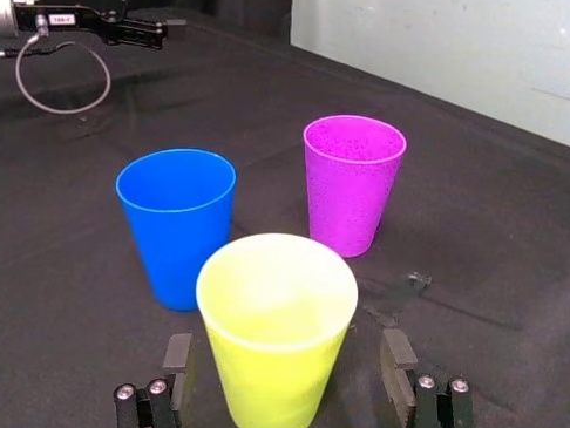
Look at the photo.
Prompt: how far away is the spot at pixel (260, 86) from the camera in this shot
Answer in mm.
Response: 570 mm.

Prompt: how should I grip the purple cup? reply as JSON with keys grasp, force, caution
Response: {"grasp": "fingers on opposite outer sides", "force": "light", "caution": "looks thin-walled, avoid squeezing the rim or bumping nearby cups"}

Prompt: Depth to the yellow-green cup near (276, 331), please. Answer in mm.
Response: 219 mm.

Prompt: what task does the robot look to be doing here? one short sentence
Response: It seems to be lining up to grasp one of the cups, maybe to move or stack it.

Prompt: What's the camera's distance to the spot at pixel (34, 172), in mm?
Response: 393 mm.

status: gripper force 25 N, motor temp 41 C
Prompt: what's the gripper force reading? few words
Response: 25 N

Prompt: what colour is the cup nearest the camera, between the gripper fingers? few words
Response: yellow, slightly greenish

